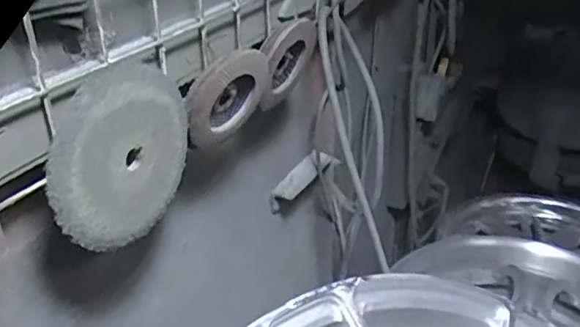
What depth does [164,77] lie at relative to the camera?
0.420m

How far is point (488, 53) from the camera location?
5.122 ft

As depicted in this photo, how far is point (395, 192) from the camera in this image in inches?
53.34

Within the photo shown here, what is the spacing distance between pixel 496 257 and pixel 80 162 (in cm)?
91.5

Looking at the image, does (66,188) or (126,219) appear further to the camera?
(126,219)

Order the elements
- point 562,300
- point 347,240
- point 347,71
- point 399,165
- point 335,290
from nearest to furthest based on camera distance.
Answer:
point 335,290, point 347,71, point 347,240, point 562,300, point 399,165

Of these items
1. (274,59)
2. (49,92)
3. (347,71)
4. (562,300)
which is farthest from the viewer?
(562,300)

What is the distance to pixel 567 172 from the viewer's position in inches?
69.14

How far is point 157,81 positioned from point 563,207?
1.306 m

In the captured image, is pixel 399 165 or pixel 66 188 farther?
pixel 399 165

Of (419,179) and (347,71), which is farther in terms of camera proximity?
(419,179)

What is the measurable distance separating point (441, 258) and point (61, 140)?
84.1 centimetres

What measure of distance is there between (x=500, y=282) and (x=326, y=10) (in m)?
0.708

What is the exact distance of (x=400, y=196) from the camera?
4.421 feet

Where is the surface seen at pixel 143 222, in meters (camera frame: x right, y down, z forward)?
(-0.109, 0.044, 0.434)

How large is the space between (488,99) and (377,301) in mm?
1418

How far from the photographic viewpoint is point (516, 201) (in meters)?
1.471

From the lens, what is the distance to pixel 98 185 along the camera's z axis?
384 mm

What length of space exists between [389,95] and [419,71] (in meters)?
0.080

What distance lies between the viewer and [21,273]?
422mm

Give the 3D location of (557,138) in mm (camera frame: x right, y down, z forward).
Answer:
(775, -71, 1688)

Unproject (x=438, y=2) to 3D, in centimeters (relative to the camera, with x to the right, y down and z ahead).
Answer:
(29.7, -32.2, 116.6)

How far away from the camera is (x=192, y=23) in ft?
1.502
